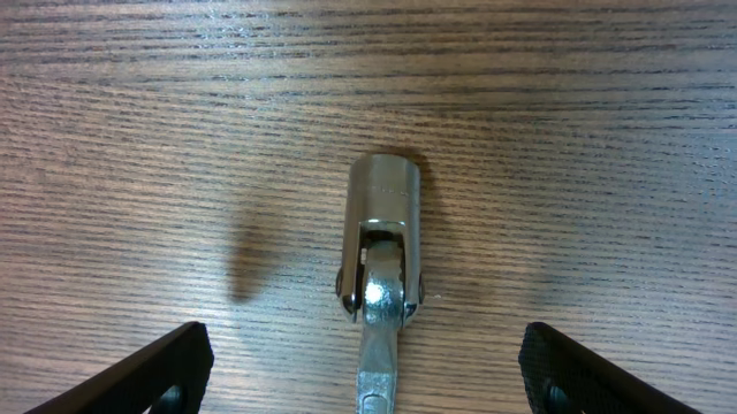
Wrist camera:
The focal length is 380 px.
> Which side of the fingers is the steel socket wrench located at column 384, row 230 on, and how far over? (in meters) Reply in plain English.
The sideways correction needed to align the end effector with the steel socket wrench located at column 384, row 230 is 0.004 m right.
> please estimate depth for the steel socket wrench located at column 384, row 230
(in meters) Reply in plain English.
Along the camera's viewing axis, the steel socket wrench located at column 384, row 230 is 0.074 m out.
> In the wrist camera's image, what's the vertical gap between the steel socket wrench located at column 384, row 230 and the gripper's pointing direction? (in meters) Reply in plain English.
On the wrist cam picture, the steel socket wrench located at column 384, row 230 is away from where the fingers aim, vertically, by 0.035 m up.
